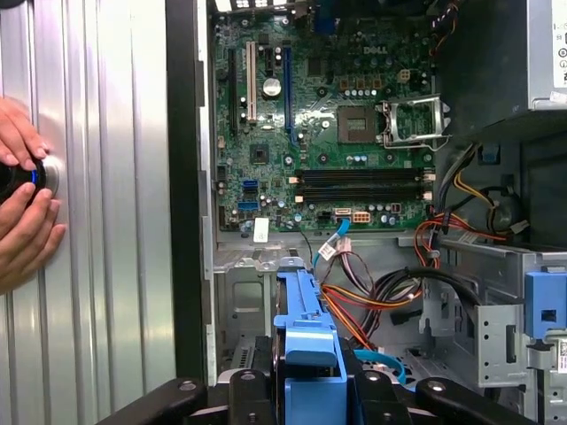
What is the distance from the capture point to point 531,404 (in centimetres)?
25.7

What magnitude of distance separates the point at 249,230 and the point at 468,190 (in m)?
0.233

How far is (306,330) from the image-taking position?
124 millimetres

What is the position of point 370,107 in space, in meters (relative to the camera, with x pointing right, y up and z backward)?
(0.097, 0.123, -0.391)

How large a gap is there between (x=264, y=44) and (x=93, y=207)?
0.273 m

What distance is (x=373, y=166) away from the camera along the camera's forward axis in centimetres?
39.4

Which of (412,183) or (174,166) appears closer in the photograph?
(174,166)

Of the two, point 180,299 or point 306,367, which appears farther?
point 180,299

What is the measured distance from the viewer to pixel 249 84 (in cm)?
38.0

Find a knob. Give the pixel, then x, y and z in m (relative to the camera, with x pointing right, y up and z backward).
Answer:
(43, 175), at (-0.270, 0.047, -0.391)

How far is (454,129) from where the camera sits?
0.359 meters

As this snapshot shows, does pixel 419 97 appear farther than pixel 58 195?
No

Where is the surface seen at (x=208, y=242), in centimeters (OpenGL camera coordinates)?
(-5.2, -1.7, -24.4)

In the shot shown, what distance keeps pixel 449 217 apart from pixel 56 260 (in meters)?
0.446

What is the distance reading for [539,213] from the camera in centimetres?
37.6

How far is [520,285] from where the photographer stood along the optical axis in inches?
10.02

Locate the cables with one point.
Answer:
[372,300]

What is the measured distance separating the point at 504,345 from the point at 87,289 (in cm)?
42.5

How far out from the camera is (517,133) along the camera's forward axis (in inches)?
13.37
